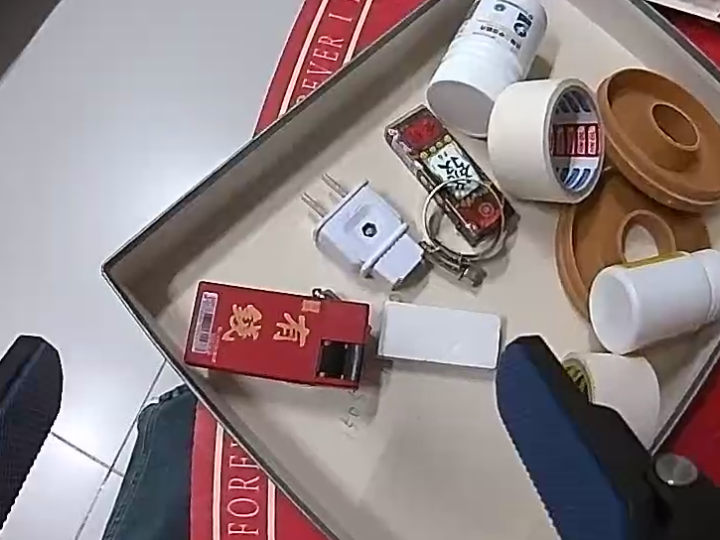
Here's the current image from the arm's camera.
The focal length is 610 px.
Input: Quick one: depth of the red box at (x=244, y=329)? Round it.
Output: 23 centimetres
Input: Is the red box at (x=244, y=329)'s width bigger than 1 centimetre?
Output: Yes
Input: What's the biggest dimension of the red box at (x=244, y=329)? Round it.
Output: 7 centimetres
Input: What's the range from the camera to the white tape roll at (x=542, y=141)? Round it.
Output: 22 centimetres
